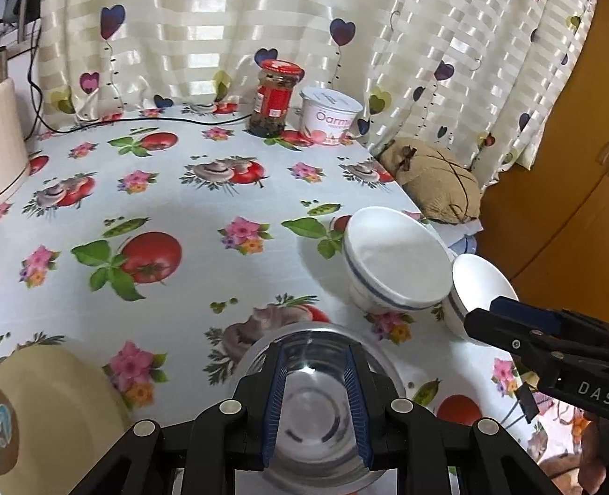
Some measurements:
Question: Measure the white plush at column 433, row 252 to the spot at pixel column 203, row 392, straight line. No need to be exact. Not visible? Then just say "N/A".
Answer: N/A

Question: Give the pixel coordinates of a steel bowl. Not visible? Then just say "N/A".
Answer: column 319, row 405

